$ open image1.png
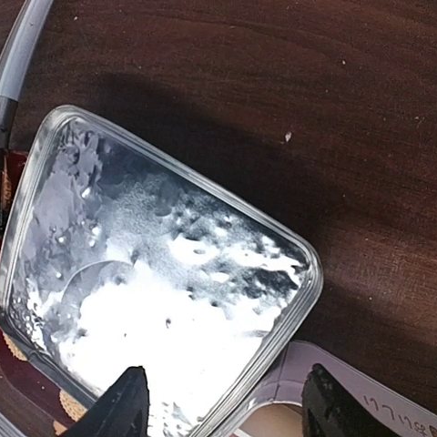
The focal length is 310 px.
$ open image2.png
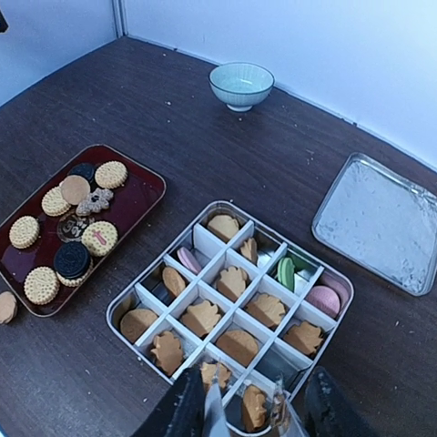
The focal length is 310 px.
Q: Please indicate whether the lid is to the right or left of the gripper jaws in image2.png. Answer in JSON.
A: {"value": "right"}
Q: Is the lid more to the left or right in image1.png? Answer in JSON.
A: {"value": "left"}
